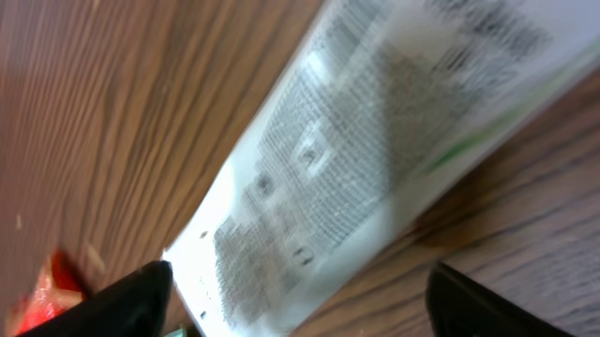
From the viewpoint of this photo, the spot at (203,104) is 133mm away.
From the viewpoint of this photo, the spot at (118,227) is 185mm away.
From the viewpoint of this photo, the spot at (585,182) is 86mm away.
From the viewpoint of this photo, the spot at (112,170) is 172mm away.
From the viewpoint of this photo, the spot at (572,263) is 93mm away.
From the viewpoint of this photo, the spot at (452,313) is 80mm away.
